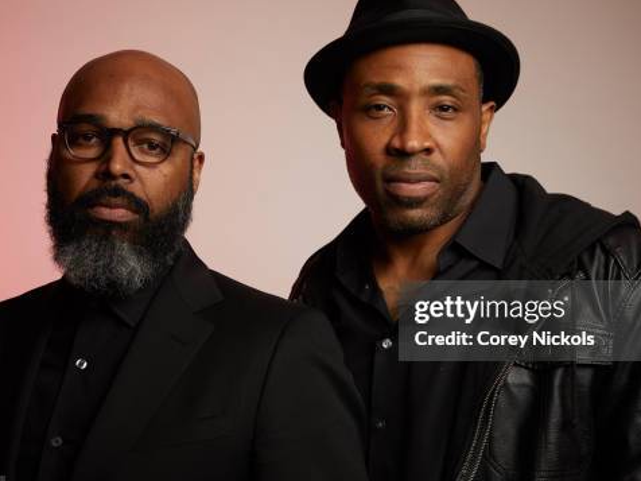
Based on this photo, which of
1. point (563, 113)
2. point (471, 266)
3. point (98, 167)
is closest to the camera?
point (98, 167)

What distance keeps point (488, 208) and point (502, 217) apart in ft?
0.16

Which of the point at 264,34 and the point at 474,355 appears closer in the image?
the point at 474,355

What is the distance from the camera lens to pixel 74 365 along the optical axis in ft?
7.91

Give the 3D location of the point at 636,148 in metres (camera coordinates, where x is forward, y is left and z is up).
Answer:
(4.97, -1.47, 0.43)

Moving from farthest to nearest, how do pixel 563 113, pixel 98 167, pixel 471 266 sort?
pixel 563 113 > pixel 471 266 > pixel 98 167

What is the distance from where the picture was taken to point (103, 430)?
224 centimetres

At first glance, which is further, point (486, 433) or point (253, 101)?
point (253, 101)

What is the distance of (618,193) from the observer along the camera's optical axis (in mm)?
4965

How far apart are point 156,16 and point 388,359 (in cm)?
276

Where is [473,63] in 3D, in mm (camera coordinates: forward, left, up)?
(2993, -429, 495)

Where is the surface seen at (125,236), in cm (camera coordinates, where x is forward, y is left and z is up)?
(246, 45, 1)

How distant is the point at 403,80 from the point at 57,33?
2.63 metres

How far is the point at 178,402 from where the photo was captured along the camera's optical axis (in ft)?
7.62

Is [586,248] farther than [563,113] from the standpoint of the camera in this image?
No

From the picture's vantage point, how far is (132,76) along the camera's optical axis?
2494mm

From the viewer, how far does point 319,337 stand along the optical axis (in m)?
2.43

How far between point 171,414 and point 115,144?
62 cm

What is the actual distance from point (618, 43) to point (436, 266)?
2537 millimetres

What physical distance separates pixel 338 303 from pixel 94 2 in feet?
8.54

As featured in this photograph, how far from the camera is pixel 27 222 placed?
4.91m

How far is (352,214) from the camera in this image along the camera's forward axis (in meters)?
5.00

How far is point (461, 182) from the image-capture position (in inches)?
114
